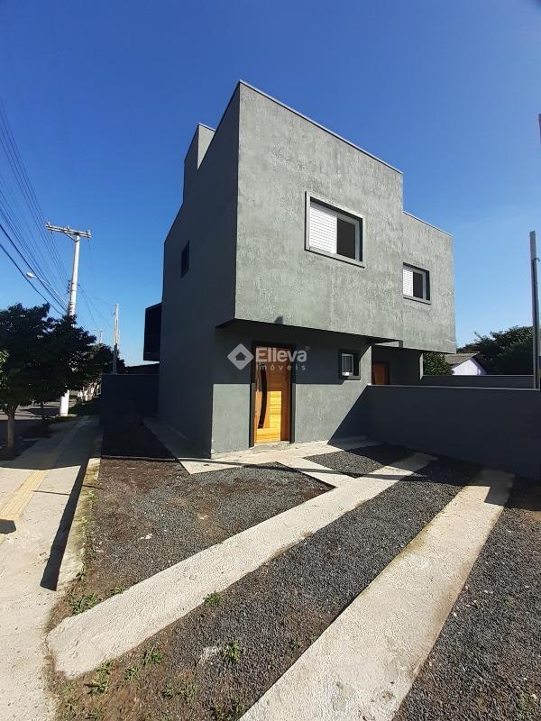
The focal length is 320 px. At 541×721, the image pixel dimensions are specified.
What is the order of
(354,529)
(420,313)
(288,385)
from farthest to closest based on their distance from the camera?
(420,313), (288,385), (354,529)

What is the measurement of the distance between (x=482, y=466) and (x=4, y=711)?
285 inches

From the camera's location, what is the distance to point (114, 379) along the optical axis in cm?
1670

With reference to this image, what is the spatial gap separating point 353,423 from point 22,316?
31.6ft

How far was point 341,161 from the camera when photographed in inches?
309

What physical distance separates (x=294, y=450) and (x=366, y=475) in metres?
2.06

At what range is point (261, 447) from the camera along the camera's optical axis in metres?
7.35

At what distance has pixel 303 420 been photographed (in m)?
7.91

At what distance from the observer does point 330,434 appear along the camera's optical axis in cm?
834

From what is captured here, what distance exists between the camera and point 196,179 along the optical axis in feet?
31.0

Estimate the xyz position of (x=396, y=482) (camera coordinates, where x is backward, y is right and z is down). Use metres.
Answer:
(-5.41, 2.12, 2.06)

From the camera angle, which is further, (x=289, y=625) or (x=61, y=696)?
(x=289, y=625)

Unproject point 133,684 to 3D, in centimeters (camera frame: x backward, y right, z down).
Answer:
(-184, -78, 186)

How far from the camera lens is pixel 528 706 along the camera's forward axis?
1.73 metres

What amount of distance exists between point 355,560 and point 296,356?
5.16 meters

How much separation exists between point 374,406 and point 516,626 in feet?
21.9

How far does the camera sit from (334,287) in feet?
24.7

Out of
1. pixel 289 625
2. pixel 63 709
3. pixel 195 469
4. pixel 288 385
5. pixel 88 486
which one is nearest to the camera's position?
pixel 63 709

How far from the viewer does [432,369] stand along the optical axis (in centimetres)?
1639

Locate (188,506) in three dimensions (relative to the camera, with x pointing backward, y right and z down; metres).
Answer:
(-4.44, -1.13, 2.03)

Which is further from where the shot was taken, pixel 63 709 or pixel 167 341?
pixel 167 341

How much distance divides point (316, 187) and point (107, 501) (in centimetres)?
745

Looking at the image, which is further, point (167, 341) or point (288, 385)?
point (167, 341)
